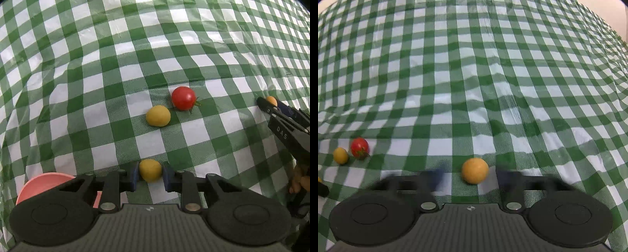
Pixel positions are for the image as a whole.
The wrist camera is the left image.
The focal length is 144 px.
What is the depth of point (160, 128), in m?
0.183
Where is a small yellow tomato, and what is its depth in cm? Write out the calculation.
Pixel: (150, 170)
Endpoints: (150, 158), (151, 182)
Size in the image = sqrt((151 - 150)^2 + (182 - 158)^2) = 24 px
Actual size ≈ 2.3 cm
Depth = focal length * actual size / size in the image = 144 * 2.3 / 24 = 13.8 cm
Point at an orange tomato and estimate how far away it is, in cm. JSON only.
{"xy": [272, 100], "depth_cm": 18.0}
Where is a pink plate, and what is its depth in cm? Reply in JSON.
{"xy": [41, 184], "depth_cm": 13.6}
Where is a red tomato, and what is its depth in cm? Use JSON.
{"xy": [183, 98], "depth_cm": 17.5}
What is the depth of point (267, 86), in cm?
20.7
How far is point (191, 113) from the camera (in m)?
0.189
